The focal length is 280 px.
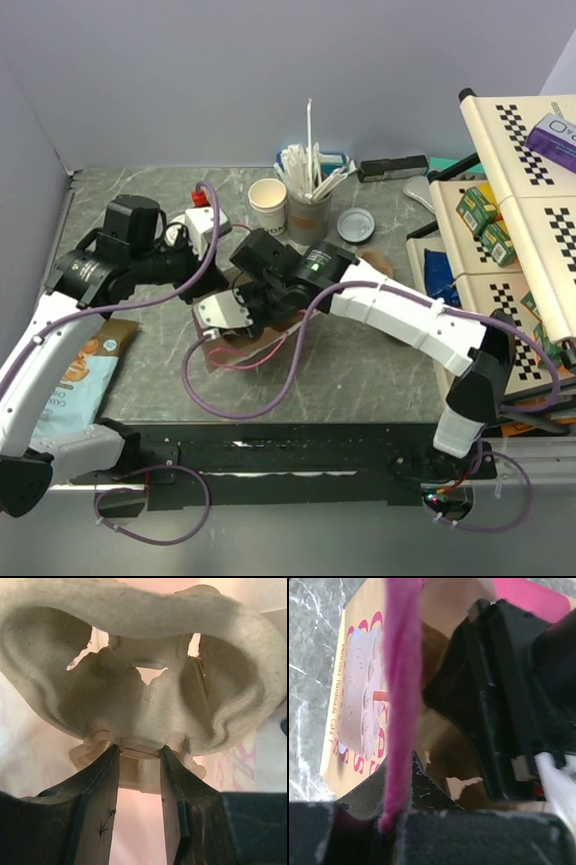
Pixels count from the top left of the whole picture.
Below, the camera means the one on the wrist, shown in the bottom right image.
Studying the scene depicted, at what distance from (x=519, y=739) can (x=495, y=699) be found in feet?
0.085

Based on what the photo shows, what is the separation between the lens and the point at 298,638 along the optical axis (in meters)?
0.415

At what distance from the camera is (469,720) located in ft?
0.521

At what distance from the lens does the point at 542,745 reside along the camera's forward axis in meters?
0.108

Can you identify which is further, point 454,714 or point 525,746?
point 454,714

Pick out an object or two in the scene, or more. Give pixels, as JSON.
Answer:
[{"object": "bag", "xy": [360, 714]}]

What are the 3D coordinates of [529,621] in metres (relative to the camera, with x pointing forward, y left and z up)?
(0.138, -0.047, 0.048)

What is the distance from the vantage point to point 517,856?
31 millimetres

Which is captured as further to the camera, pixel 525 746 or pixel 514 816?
pixel 525 746

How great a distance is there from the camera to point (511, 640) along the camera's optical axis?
0.409ft

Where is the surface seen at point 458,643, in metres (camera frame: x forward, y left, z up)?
(0.168, -0.015, 0.046)

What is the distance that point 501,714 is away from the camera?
0.434 feet

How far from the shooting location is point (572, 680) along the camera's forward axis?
0.111 m

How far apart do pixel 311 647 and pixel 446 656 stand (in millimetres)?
311

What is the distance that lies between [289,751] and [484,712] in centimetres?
34.9

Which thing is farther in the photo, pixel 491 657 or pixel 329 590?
pixel 329 590

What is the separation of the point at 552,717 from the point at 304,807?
0.104 metres

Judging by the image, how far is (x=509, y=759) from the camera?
124mm
